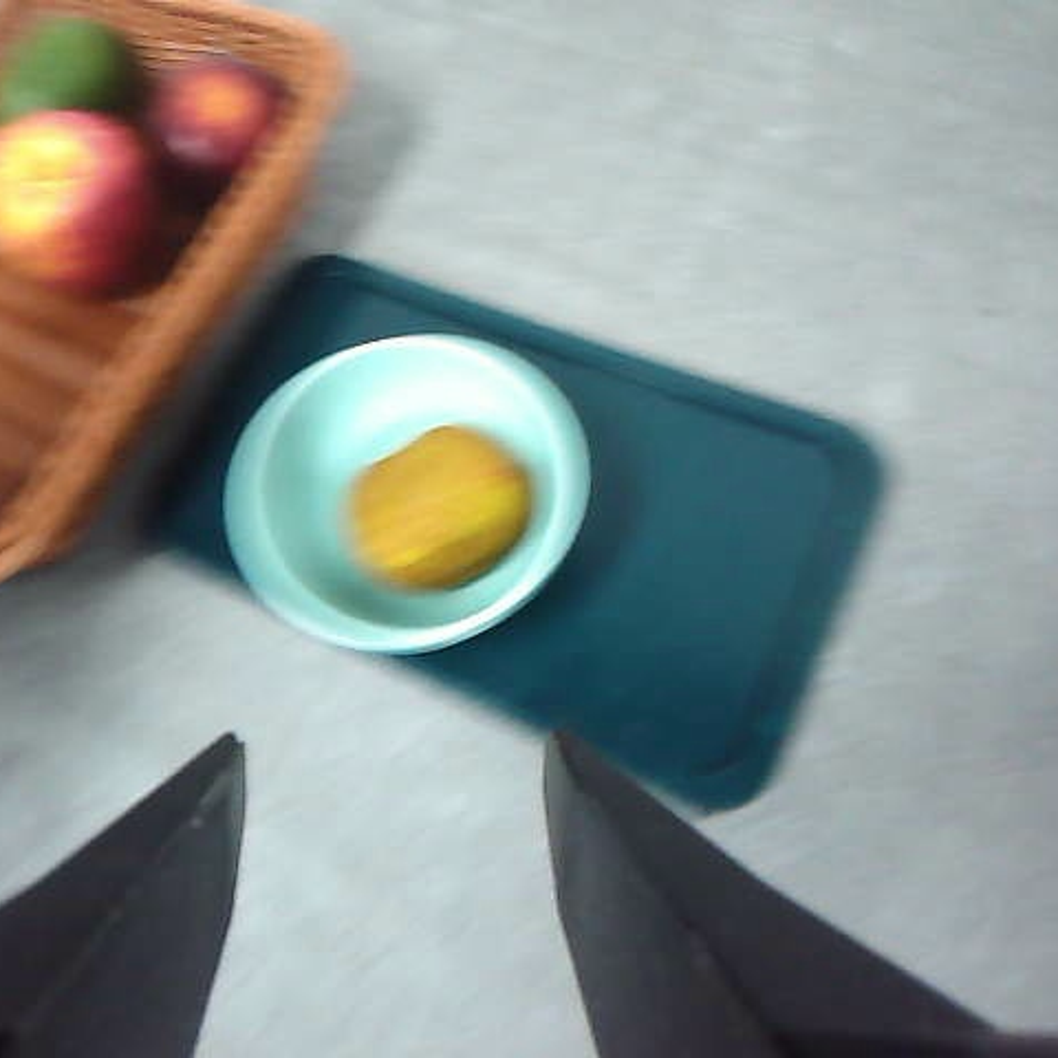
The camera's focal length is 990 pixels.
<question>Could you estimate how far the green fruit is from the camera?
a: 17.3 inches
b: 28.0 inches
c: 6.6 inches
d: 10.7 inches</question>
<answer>a: 17.3 inches</answer>
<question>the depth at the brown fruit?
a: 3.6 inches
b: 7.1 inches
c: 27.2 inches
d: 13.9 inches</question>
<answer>d: 13.9 inches</answer>
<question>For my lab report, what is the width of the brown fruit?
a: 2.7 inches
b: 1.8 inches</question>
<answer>a: 2.7 inches</answer>
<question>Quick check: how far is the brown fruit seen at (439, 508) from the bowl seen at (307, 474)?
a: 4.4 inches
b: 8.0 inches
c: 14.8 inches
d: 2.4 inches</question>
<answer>d: 2.4 inches</answer>
